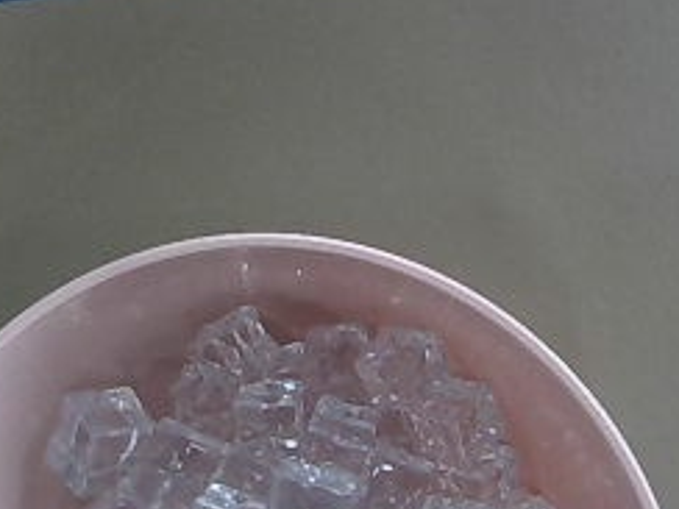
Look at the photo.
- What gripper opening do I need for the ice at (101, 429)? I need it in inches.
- 1.3 in
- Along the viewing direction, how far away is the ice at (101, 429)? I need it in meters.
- 0.371 m
